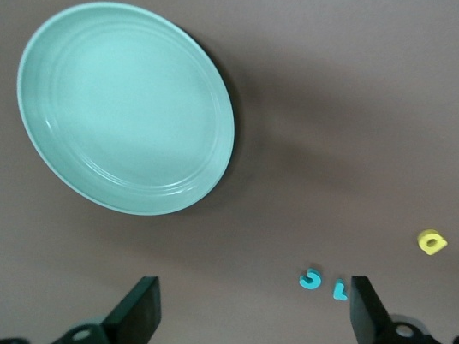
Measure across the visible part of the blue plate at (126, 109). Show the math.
Real size: about 19.6 cm
Opposite edges: (42, 25), (209, 191)
Apparent size = sqrt((209 - 42)^2 + (191 - 25)^2) = 235 px
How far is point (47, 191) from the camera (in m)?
0.364
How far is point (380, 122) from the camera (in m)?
0.310
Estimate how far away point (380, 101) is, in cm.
30.3
